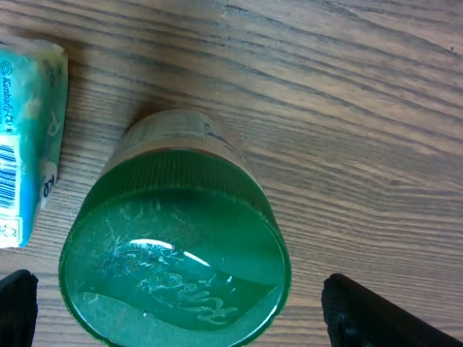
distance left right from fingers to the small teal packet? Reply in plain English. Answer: That's 5.6 centimetres left.
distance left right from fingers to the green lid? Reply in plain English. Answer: That's 0.3 centimetres left.
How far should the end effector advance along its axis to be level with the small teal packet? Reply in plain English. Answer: Something like 3.0 centimetres.
